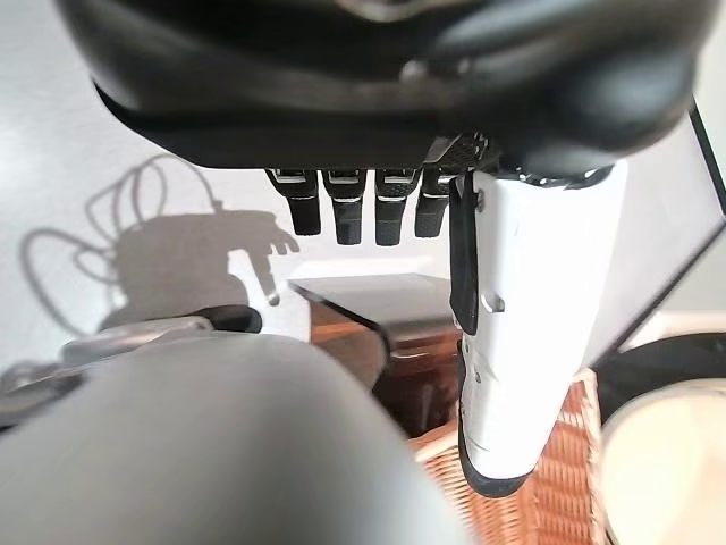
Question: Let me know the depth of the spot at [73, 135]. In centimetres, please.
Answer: 50.8 centimetres

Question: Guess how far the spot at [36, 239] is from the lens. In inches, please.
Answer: 19.2 inches

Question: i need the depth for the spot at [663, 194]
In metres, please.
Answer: 0.945 metres

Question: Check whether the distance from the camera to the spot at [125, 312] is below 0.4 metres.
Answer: No

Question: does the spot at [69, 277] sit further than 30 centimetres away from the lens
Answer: Yes

